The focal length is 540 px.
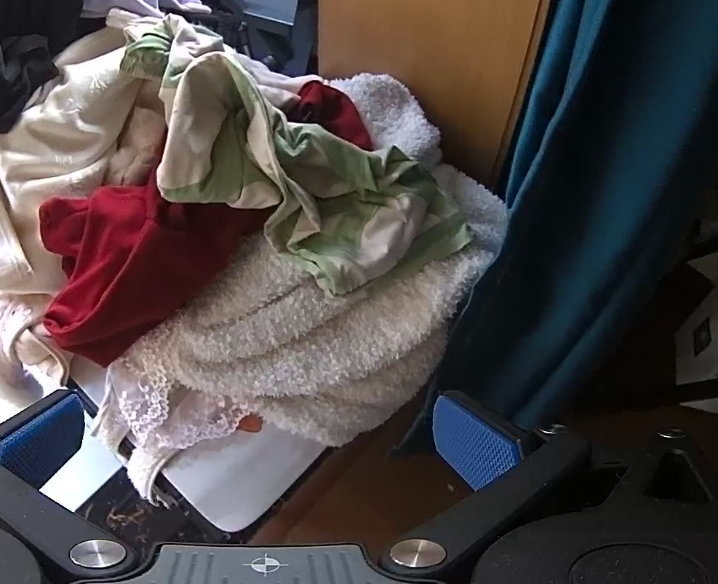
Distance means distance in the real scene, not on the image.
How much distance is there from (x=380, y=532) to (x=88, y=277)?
73.5 cm

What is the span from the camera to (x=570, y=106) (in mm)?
340

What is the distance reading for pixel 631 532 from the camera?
0.06 metres

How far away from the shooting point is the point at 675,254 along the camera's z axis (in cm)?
54.3

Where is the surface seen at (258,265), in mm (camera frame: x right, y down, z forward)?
(-103, -27, 557)

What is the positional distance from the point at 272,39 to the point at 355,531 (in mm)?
1093

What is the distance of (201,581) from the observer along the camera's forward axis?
0.05 metres

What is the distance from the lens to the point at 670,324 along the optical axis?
1242mm

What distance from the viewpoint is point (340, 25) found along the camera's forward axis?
0.70m

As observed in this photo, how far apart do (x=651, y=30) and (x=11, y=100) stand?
0.62 metres

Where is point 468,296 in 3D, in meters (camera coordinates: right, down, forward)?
(0.117, 0.006, 0.576)

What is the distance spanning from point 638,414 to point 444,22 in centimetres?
94.9

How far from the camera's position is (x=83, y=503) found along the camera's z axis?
3.070ft

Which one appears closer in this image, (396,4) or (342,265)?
(342,265)

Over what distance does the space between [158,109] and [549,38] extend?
1.522ft

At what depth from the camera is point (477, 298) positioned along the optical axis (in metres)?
0.54

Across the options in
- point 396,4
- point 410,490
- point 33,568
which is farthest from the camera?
point 410,490

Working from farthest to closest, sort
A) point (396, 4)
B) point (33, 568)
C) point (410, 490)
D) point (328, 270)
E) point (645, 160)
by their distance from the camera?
point (410, 490), point (396, 4), point (328, 270), point (645, 160), point (33, 568)

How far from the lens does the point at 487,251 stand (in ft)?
1.97

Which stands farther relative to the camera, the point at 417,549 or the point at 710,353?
the point at 710,353

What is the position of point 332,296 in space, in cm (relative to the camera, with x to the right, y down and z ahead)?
(-2.7, 0.5, 55.9)

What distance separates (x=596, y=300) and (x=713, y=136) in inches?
9.66

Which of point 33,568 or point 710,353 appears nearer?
point 33,568
